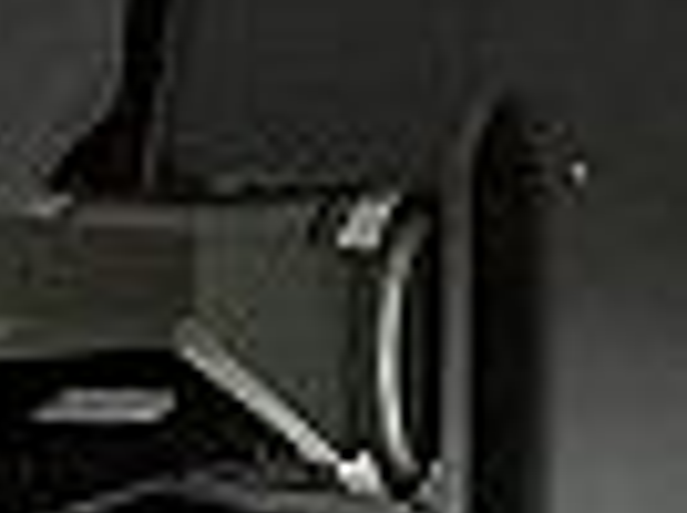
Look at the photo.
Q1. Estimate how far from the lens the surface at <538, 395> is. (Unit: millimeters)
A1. 374

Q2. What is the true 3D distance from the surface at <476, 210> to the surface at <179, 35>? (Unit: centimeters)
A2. 21.1

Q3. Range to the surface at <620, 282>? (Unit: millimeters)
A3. 368

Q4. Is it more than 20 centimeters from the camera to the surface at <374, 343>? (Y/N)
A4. Y.

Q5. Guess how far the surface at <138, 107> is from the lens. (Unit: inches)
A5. 19.5

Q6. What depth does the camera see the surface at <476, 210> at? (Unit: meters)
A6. 0.391

